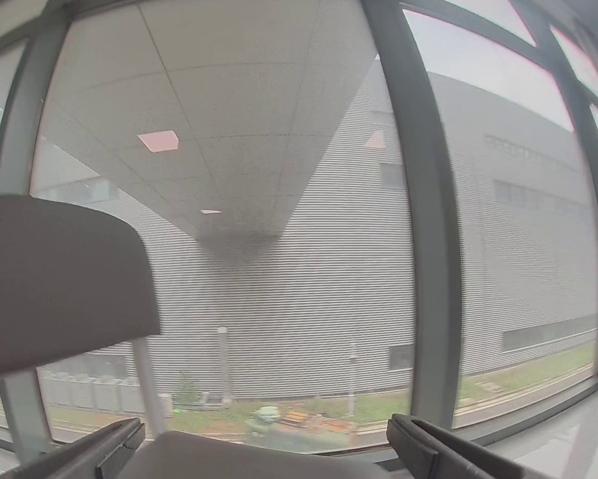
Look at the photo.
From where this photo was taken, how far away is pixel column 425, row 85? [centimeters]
92.6 centimeters
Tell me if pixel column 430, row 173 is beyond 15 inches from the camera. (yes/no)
yes
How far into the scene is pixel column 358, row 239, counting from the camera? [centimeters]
86.0 centimeters
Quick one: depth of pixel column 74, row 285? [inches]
10.5 inches
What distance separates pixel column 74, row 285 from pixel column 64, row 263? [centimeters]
3.3 centimeters
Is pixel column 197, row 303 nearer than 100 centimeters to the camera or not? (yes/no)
yes
